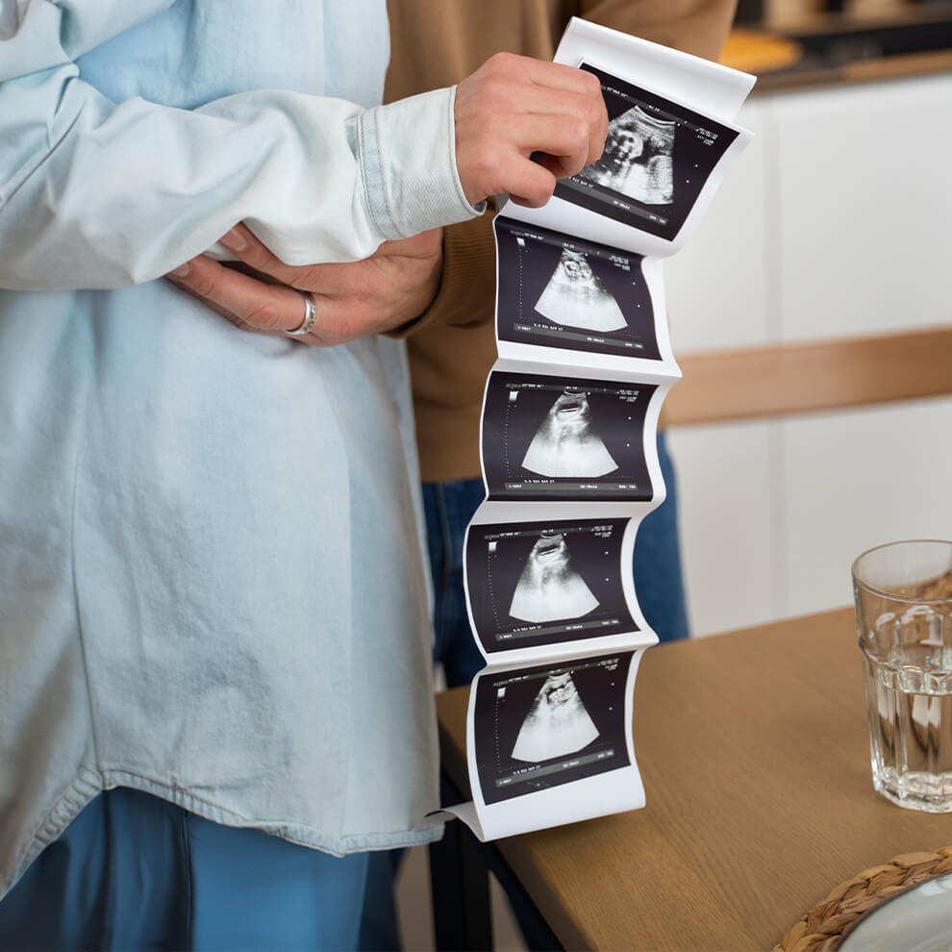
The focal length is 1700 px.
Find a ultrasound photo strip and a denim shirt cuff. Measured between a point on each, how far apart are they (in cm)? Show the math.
Ultrasound photo strip: at (581, 440), depth ≈ 113.4 cm
Denim shirt cuff: at (412, 165), depth ≈ 109.2 cm
Offset in the image plane ≈ 20.8 cm
Depth offset = 113.4 - 109.2 = 4.2 cm
Total distance = √(offset in the image plane² + depth offset²) = √(20.8² + 4.2²) = 21.2 cm
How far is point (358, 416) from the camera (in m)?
1.235
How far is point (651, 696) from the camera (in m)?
1.334
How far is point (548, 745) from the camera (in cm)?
116.5
